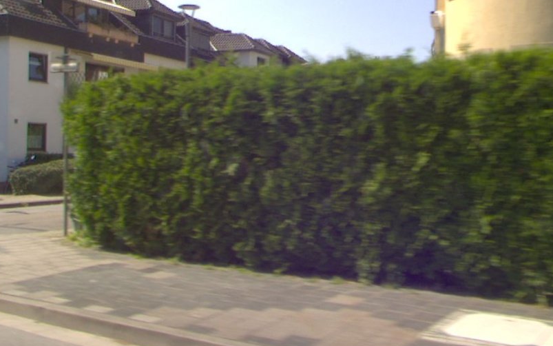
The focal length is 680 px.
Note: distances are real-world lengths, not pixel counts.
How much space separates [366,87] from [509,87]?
156cm

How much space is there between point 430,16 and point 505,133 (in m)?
8.93

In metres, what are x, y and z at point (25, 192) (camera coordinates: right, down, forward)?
(-7.78, 0.57, 21.44)

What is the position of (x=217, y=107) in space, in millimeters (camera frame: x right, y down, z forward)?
(-739, -798, 8496)

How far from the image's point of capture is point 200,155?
8685mm

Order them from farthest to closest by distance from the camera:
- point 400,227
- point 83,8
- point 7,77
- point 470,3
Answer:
1. point 83,8
2. point 7,77
3. point 470,3
4. point 400,227

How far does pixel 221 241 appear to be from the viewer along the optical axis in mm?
8709

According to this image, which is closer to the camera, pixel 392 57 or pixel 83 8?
pixel 392 57

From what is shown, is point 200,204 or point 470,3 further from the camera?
point 470,3

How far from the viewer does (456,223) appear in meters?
6.96

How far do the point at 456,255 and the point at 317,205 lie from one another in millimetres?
1676

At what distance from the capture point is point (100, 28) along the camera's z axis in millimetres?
31162

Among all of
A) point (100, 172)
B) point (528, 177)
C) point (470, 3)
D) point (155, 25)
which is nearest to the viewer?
point (528, 177)

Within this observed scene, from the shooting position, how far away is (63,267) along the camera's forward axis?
8.35 metres

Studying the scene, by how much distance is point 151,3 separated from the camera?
1391 inches

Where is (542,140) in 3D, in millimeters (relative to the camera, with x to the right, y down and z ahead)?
(2567, -304, 6417)

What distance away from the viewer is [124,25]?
1294 inches

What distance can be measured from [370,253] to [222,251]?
2.15 meters

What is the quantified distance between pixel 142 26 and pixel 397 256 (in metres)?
30.8

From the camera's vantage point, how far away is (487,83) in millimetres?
6749

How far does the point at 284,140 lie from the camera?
26.4 ft

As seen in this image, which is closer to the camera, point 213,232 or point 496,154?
point 496,154

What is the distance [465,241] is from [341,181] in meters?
1.56
